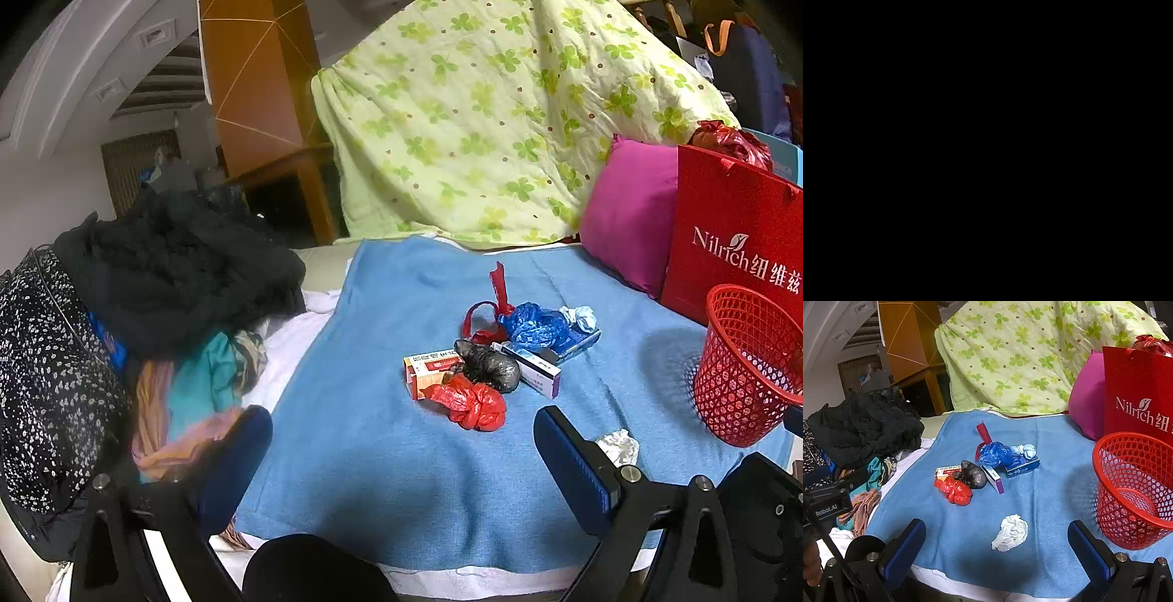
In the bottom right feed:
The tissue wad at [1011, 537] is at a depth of 27 cm.
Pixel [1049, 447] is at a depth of 55 cm.
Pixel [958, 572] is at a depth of 26 cm.
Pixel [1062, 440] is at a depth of 58 cm.
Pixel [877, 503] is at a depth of 51 cm.
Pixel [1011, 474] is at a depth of 45 cm.
